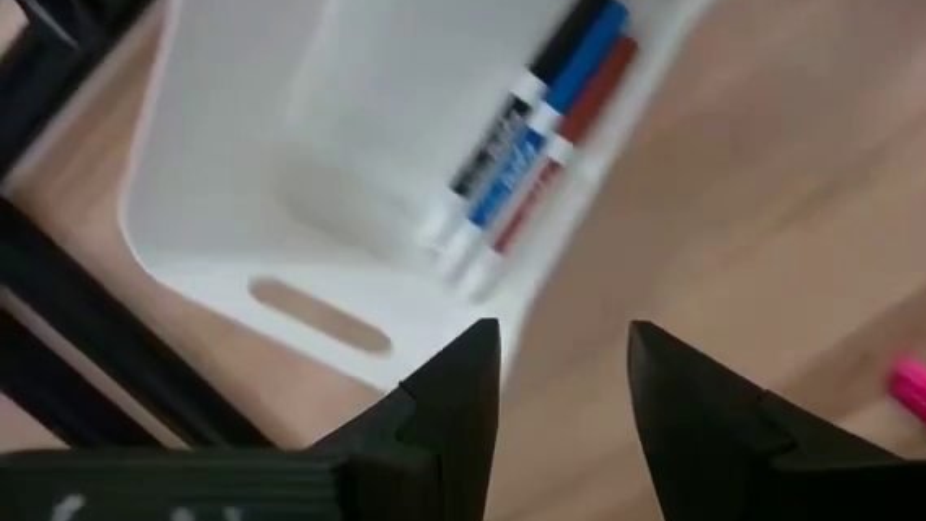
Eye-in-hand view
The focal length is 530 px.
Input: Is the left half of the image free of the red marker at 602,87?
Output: Yes.
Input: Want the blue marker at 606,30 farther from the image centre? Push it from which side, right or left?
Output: Left.
